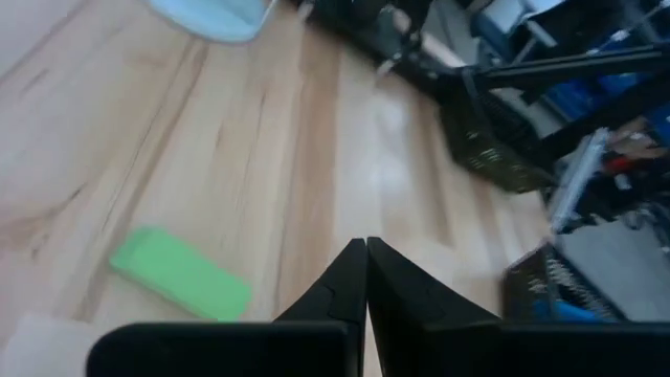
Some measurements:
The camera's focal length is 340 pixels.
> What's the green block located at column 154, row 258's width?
0.9 inches
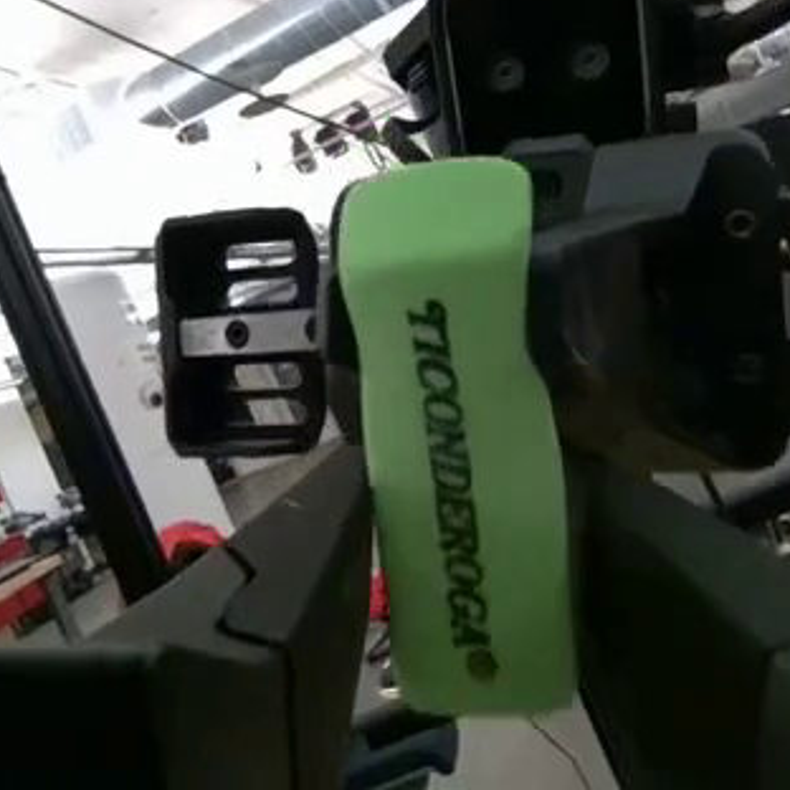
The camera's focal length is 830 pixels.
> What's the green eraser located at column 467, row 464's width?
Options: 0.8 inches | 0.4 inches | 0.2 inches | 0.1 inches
0.8 inches
